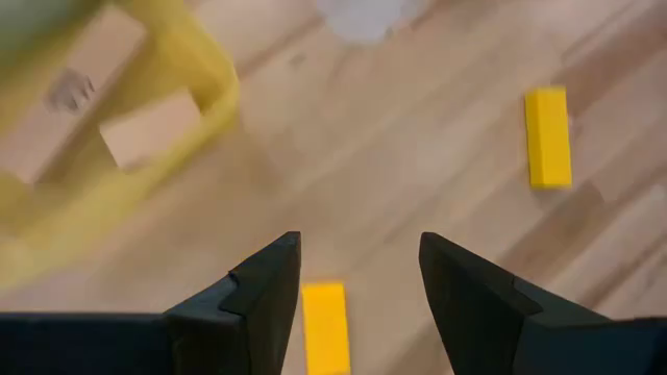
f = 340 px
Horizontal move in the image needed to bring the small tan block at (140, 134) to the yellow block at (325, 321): right.
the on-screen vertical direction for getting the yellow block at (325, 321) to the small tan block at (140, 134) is up
